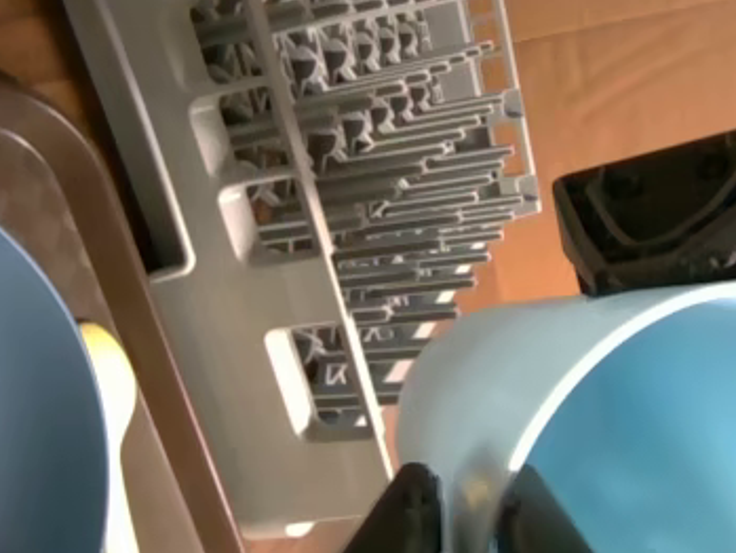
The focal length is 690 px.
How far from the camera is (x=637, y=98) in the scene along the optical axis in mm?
765

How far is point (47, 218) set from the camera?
0.982 feet

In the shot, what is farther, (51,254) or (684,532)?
(51,254)

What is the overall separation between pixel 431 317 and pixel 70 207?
0.897ft

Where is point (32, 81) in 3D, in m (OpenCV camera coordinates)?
(-0.138, -0.082, 0.302)

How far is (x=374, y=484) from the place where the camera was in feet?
1.15

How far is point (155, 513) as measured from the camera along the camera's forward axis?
0.34m

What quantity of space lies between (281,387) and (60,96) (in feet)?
0.53

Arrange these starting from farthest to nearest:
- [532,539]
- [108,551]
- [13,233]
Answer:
1. [108,551]
2. [13,233]
3. [532,539]

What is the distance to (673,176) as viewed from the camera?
14.5 centimetres

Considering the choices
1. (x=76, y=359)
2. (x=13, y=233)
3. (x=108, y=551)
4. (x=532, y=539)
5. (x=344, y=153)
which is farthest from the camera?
(x=344, y=153)

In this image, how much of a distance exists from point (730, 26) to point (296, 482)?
2.188ft

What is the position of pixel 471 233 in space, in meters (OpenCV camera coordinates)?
(0.085, -0.035, 0.546)

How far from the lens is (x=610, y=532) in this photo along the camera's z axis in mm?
147

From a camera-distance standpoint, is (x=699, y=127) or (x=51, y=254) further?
(x=699, y=127)

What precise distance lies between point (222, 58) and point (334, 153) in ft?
0.66

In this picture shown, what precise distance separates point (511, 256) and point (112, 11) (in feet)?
2.21

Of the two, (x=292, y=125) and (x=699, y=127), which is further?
(x=699, y=127)

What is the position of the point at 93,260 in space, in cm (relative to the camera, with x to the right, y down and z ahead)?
(-11.8, -0.7, 31.6)

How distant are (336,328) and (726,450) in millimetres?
207

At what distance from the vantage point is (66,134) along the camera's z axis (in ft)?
0.98

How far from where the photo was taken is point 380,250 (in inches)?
19.69

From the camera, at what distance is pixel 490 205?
0.57 m
